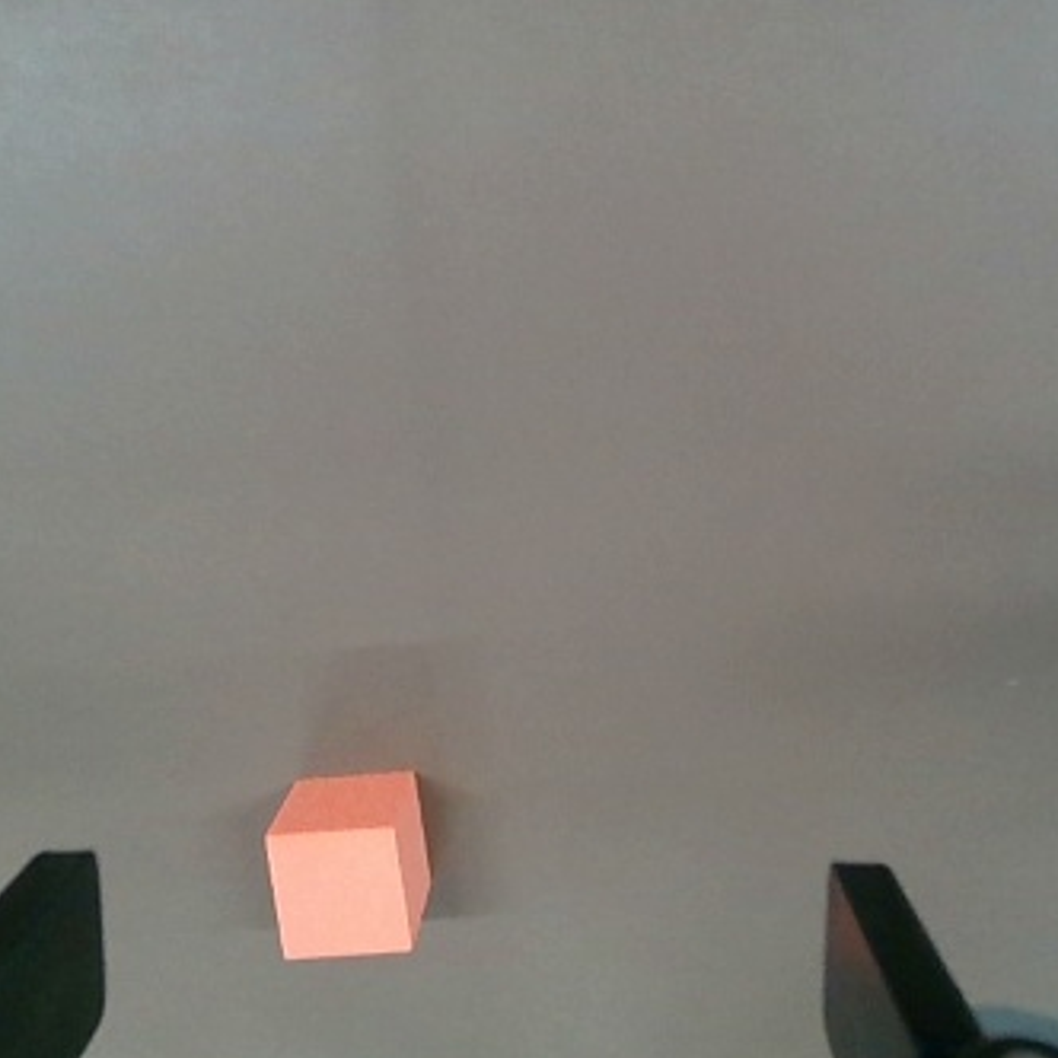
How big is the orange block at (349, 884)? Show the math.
Real span ≈ 8.0 cm
Opposite edges: (341, 779), (355, 954)
Apparent span = √((355 − 341)² + (954 − 779)²) = 176 px
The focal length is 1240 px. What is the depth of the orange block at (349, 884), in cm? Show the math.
Depth = focal length × real span ÷ apparent span = 1240 × 8.0 ÷ 176 = 56.4 cm
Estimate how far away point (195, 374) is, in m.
0.58
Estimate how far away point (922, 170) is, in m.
0.55
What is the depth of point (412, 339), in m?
0.57
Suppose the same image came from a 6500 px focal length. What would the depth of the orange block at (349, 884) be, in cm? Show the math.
Depth = focal length × real span ÷ apparent span = 6500 × 8.0 ÷ 176 = 295.5 cm
